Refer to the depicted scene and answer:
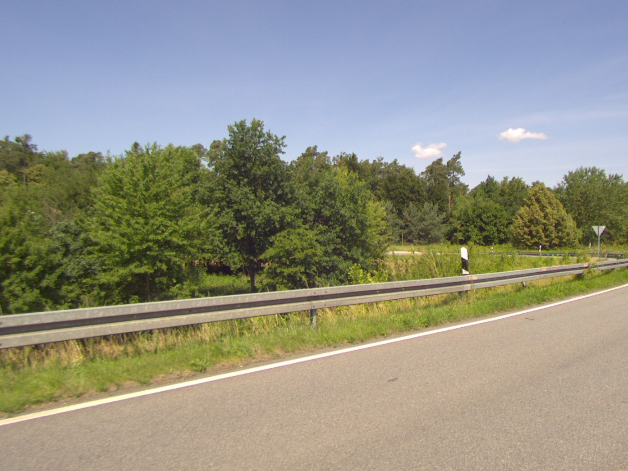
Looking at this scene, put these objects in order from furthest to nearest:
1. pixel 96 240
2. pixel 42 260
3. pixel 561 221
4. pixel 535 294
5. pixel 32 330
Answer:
pixel 561 221
pixel 32 330
pixel 96 240
pixel 42 260
pixel 535 294

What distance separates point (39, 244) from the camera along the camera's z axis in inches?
705

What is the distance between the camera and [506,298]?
380 inches

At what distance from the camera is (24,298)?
17.3 metres

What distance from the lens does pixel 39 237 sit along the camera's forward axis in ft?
65.6

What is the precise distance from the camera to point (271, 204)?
2626cm

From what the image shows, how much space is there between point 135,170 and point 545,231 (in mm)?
49470

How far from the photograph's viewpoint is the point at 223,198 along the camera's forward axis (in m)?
27.0

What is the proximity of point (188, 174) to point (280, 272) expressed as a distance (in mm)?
8626

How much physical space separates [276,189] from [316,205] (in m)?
2.64

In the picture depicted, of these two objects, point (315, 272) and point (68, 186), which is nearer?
point (315, 272)

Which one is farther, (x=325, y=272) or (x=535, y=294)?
(x=325, y=272)

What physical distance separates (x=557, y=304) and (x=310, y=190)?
65.9 feet

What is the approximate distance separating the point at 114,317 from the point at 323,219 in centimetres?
1368

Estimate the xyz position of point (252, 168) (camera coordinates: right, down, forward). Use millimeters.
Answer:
(-3483, -3685, 25705)

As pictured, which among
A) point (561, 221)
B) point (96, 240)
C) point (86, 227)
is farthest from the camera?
point (561, 221)

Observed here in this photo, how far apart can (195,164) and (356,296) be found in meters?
24.3

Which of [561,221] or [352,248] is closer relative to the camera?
[352,248]

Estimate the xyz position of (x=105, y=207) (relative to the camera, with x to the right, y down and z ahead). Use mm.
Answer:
(-9387, -1230, 20602)

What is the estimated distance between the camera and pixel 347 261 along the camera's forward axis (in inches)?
1091

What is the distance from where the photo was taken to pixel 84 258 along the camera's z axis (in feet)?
66.2

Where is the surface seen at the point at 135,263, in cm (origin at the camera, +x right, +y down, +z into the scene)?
(-800, 121, 2048)

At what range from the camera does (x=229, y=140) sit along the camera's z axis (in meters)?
27.1
